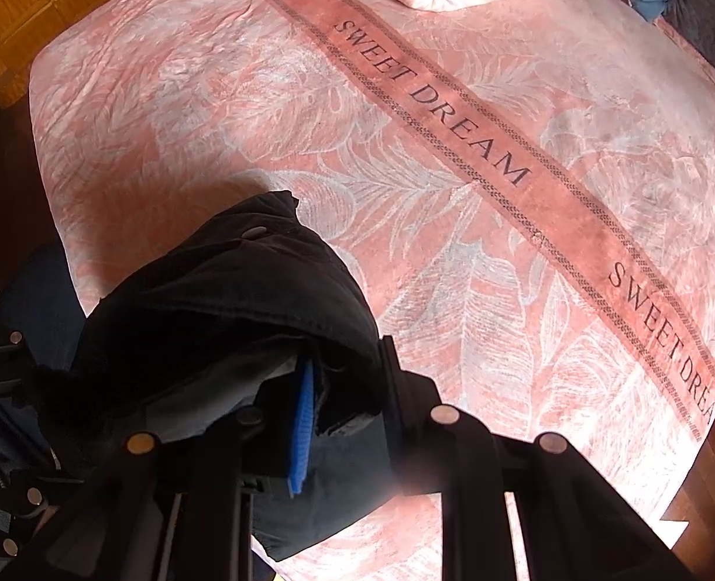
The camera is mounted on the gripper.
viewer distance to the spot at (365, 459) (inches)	12
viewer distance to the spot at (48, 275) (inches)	16
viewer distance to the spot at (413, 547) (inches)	13
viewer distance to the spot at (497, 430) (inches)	14
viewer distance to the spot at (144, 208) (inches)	16
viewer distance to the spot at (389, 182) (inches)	17
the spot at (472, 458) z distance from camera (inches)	3
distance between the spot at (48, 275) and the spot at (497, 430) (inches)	25
